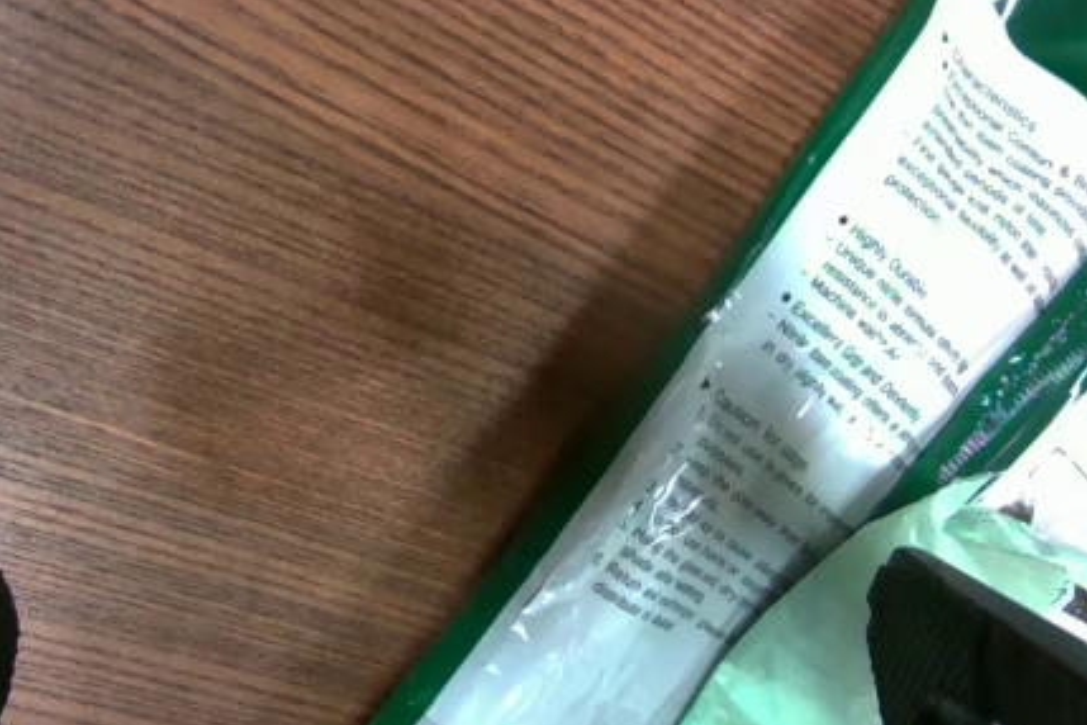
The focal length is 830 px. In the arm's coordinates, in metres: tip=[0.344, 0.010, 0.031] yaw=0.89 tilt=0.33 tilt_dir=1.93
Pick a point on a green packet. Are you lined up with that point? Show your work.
Green packet: pixel (979, 166)
Spot straight below the gripper: (395, 469)
Gap right in the image ≈ 0.102 m
Gap up in the image ≈ 0.052 m
Image right, in the arm's axes = (cos(yaw), sin(yaw)) = (cos(0.89), sin(0.89)) = (0.629, 0.777)
Image up, in the arm's axes = (-sin(yaw), cos(yaw)) = (-0.777, 0.629)
Move = gap right × image right + gap up × image up = 0.102 × (0.629, 0.777) + 0.052 × (-0.777, 0.629) = (0.024, 0.112) m
Target = tip + move = (0.344, 0.010) + (0.024, 0.112) = (0.368, 0.122) m
Distance to move = √(0.024² + 0.112²) = 0.115 m
Lined up (within 0.02 m)? 0.115 ≥ 0.02, so no
